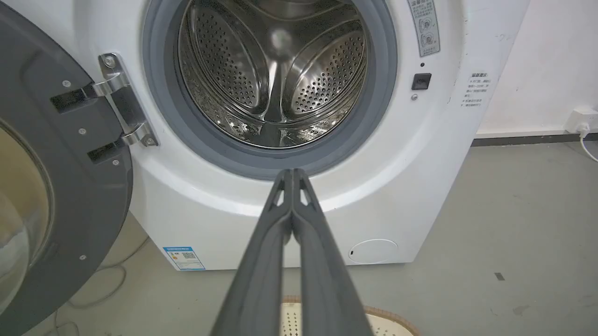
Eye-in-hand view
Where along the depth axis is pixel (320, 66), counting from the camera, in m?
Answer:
Its depth is about 0.415 m.
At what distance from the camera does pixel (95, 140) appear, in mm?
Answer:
The depth is 285 mm.
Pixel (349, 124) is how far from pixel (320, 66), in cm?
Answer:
approx 12.4 cm
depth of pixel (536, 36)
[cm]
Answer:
The camera is 70.1 cm from pixel (536, 36).
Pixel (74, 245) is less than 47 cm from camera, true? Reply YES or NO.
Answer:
YES
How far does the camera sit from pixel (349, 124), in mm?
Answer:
384 mm, roughly.
